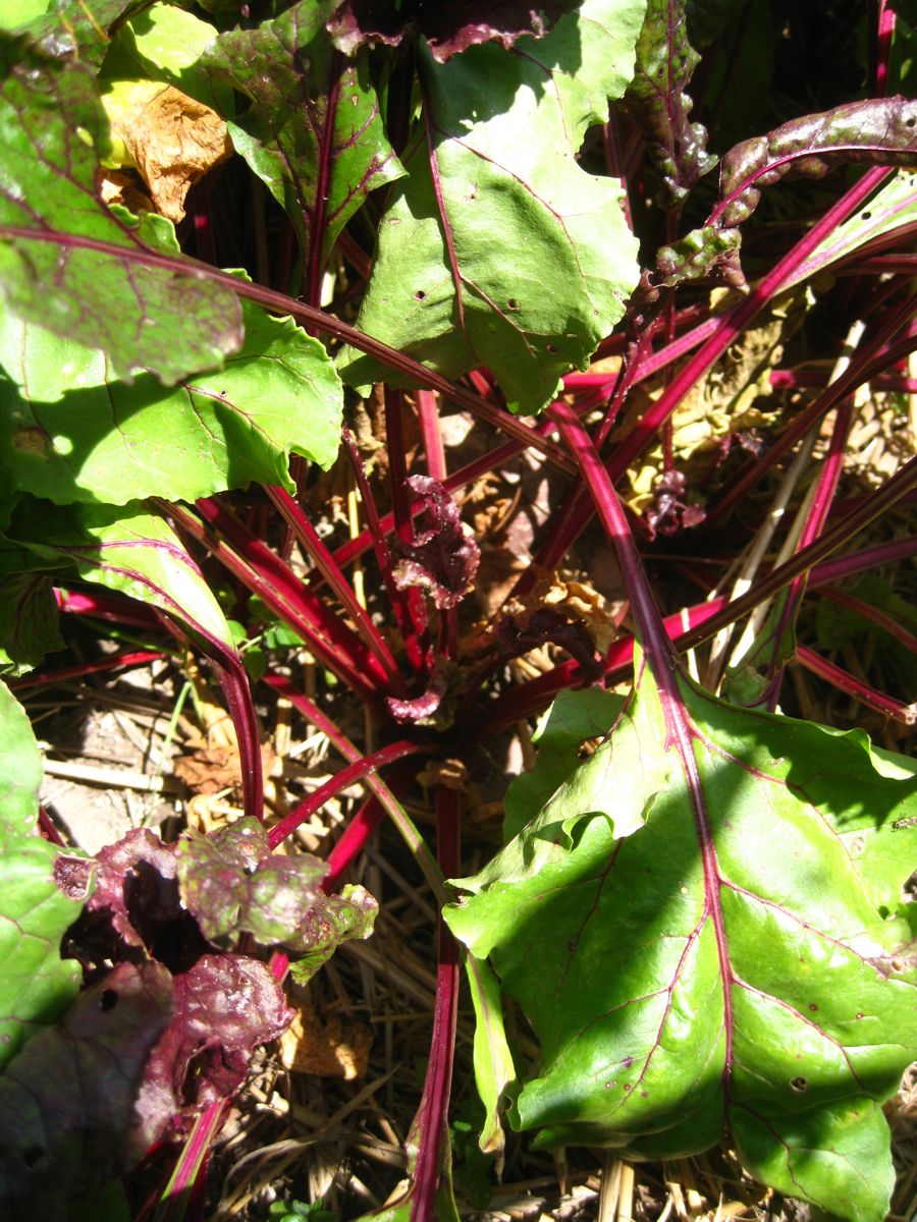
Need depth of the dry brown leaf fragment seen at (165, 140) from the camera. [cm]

47.3 cm

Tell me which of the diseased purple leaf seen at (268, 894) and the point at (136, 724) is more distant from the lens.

The point at (136, 724)

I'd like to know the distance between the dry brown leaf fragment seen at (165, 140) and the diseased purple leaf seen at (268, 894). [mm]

267 mm

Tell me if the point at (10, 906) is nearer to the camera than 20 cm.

No

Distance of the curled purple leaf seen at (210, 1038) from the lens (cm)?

41.5 cm

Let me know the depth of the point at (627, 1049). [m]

0.444 m

